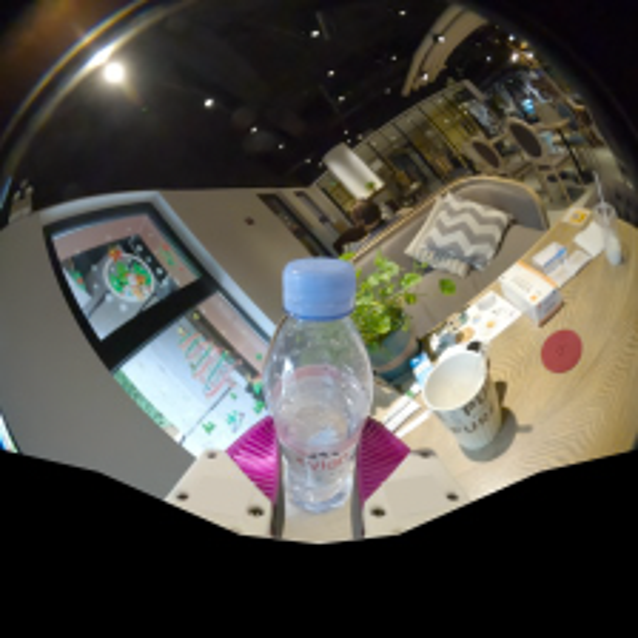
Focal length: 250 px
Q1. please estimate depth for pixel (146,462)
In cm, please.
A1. 58.1 cm

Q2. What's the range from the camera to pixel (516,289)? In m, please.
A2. 0.369 m

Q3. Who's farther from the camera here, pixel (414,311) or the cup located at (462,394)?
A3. pixel (414,311)

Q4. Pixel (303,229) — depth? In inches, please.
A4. 165.0 in

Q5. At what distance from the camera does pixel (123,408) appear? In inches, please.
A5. 25.2 in

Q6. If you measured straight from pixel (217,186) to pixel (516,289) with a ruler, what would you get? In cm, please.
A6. 307.3 cm

